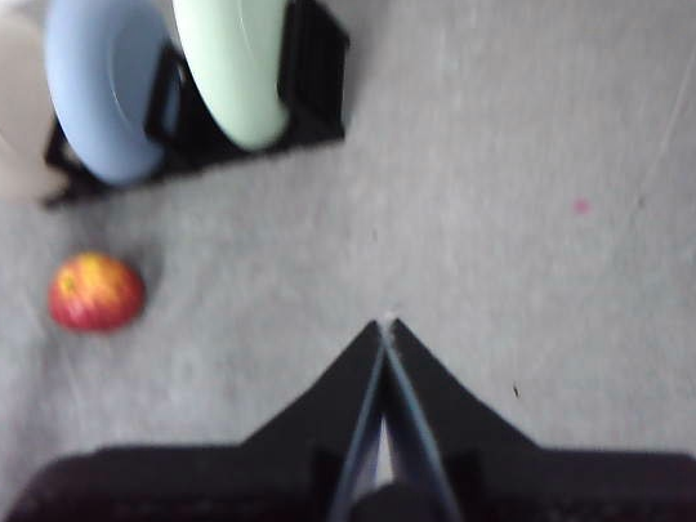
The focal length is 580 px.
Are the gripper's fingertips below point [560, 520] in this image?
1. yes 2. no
2
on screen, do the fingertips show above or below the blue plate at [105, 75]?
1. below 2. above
1
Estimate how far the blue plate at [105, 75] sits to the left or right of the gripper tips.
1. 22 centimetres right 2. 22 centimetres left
2
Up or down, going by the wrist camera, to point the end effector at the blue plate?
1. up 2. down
1
